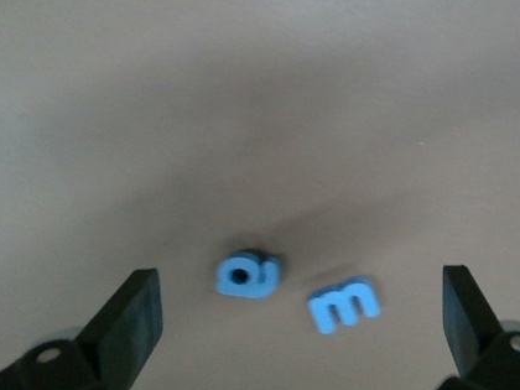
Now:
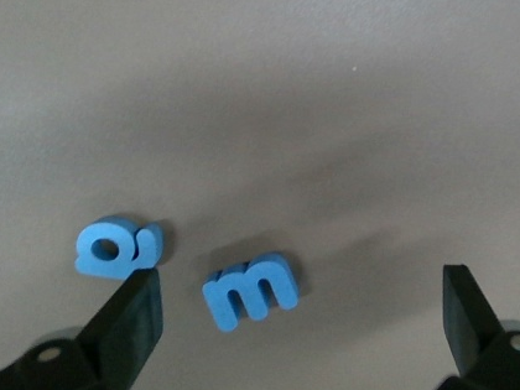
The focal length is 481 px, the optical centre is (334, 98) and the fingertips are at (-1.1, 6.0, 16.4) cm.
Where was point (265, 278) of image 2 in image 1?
[355, 295]
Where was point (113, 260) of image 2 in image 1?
[244, 284]
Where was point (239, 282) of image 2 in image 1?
[336, 298]
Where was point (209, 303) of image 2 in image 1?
[313, 313]
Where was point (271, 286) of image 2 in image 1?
[360, 301]
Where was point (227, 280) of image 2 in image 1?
[327, 296]
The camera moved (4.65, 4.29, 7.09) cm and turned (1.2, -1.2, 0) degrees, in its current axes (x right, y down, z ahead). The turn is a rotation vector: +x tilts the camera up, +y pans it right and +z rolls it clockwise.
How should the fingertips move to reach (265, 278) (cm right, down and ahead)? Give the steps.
In image 1: (355, 295)
Lens distortion: small
Without the rotation = (355, 295) rotated by (-1.2, 1.2, 0) degrees = (365, 307)
Disparity in x = 365 - 265 = 100 px
Pixels from centre = 365 - 334 = 31 px
Depth = (focal length × move right - pixels from centre × move ahead) / disparity = (481 × 4.65 - 31 × 7.09) / 100 = (2236.65 - 219.79) / 100 = 2016.86 / 100 = 20.2 cm
Right of the camera = (x - centre x) × depth / focal length = (265 - 334) × 20.2 / 481 = -2.9 cm
Down from the camera = (y - centre y) × depth / focal length = (278 - 98) × 20.2 / 481 = 7.6 cm
From the fingertips = (right, down, depth) - fingertips = (-2.9, 7.6, 20.2) - (-1.1, 6.0, 16.4) = (-1.8, 1.6, 3.8) cm
Would the fingertips close on that exact spot? no
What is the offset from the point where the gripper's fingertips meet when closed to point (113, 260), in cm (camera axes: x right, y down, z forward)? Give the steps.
In image 1: (244, 284)
Lens distortion: small
Without the rotation = (244, 284) rotated by (-1.2, 1.2, 0) degrees = (254, 295)
Disparity in x = 254 - 113 = 141 px
Pixels from centre = 254 - 334 = -80 px
Depth = (focal length × move right - pixels from centre × move ahead) / disparity = (481 × 4.65 - (-80) × 7.09) / 141 = (2236.65 - (-567.2)) / 141 = 2803.85 / 141 = 19.9 cm
Right of the camera ≈ -9.3 cm
Down from the camera ≈ 6.8 cm
From the fingertips = (right, down, depth) - fingertips = (-9.3, 6.8, 19.9) - (-1.1, 6.0, 16.4) = (-8.2, 0.8, 3.5) cm
Would the fingertips close on that exact spot? no
